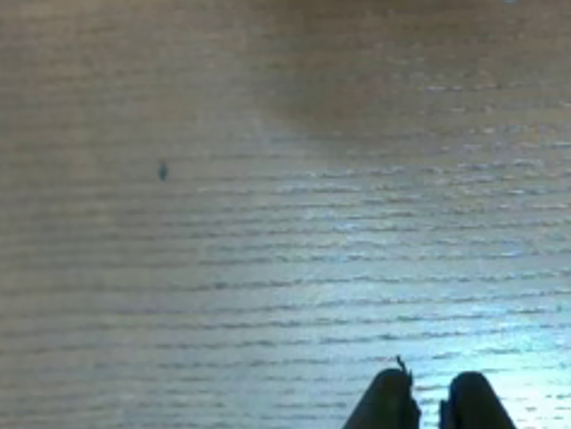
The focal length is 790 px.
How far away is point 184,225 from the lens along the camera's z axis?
190 mm

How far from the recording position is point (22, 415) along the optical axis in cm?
20.9

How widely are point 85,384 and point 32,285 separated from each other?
0.027 m

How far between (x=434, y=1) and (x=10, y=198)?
0.356ft

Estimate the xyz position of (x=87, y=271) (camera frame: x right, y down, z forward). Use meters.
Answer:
(-0.045, 0.013, 0.197)

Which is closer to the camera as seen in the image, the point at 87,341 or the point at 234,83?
the point at 234,83

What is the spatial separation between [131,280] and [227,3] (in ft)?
0.226

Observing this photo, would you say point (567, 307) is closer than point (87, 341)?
Yes

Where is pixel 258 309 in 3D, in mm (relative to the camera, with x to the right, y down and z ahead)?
(-5, 22, 192)

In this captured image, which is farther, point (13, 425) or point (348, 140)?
point (13, 425)

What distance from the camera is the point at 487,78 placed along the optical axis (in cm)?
16.9

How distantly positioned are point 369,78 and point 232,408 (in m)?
0.086

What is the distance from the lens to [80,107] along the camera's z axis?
18.8cm

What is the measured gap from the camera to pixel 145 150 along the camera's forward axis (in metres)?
0.188

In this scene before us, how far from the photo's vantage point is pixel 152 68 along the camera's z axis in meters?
0.183

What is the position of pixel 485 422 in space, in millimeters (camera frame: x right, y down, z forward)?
(20, 21, 77)

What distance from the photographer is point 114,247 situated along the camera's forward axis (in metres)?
0.195

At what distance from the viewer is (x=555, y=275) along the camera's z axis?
17.7 centimetres

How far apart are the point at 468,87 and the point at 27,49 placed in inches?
3.95

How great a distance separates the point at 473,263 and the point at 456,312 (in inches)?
0.48

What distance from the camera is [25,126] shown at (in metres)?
0.192
